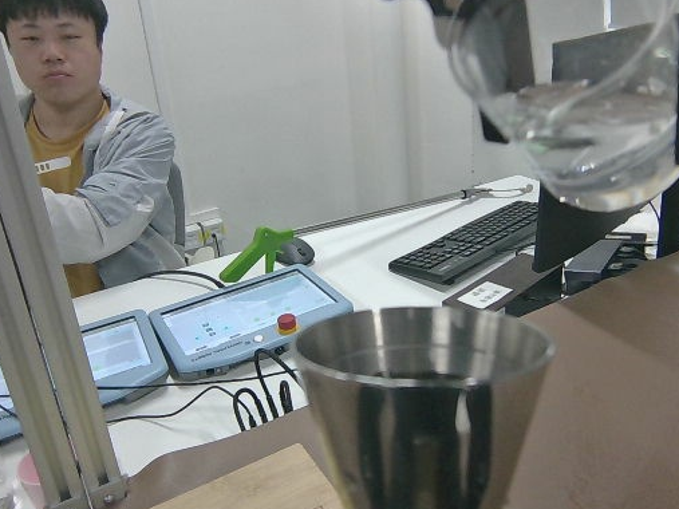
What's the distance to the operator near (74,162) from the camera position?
50 in.
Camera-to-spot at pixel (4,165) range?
18 in.
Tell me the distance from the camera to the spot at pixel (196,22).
94 in.
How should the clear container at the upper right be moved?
Move it slowly and tilt it gently, since it holds liquid that could spill.
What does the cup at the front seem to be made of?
Shiny metal, likely stainless steel
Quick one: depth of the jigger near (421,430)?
4 in.
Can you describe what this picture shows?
A clear container of liquid is held tilted near a shiny metal cup, with a seated person, tablet-like control panels and a black keyboard at a white desk behind.
